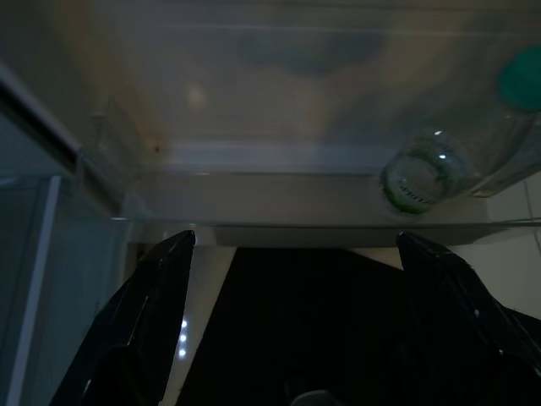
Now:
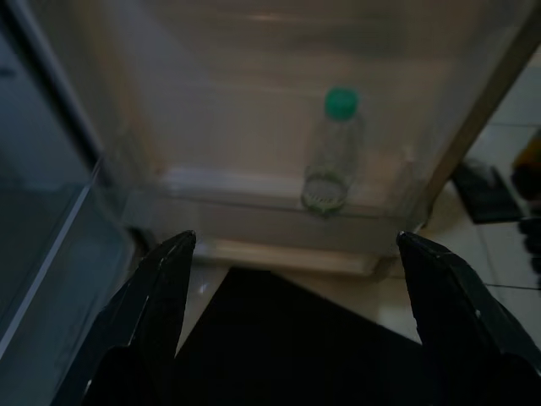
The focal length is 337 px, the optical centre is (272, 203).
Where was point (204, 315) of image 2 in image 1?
[222, 290]
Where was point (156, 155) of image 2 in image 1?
[152, 133]
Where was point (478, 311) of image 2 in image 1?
on the gripper
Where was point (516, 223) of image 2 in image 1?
out of view
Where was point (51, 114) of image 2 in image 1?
out of view
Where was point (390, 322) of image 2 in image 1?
hidden
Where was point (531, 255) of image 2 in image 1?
out of view
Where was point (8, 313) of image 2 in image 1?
out of view
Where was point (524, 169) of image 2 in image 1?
out of view
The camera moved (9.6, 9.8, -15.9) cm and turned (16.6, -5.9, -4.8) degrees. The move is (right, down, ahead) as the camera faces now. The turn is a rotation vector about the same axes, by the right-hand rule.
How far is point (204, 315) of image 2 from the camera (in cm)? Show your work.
Match in image 1: (222, 290)
Lens distortion: small
Without the rotation = (222, 290) rotated by (-16.6, 5.9, 4.8) degrees = (241, 400)
Disparity in y = 400 − 315 = 85 px
Pixels from centre = 400 − 203 = 197 px
Depth = (focal length × move down − pixels from centre × move ahead) ÷ disparity = (337 × 9.8 − 197 × (-15.9)) ÷ 85 = (3302.6 − (-3132.3)) ÷ 85 = 6434.9 ÷ 85 = 75.7 cm
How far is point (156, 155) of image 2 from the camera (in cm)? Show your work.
Match in image 1: (152, 133)
Lens distortion: small
Without the rotation = (152, 133) rotated by (-16.6, 5.9, 4.8) degrees = (194, 224)
Disparity in y = 224 − 155 = 69 px
Pixels from centre = 224 − 203 = 21 px
Depth = (focal length × move down − pixels from centre × move ahead) ÷ disparity = (337 × 9.8 − 21 × (-15.9)) ÷ 69 = (3302.6 − (-333.9)) ÷ 69 = 3636.5 ÷ 69 = 52.7 cm
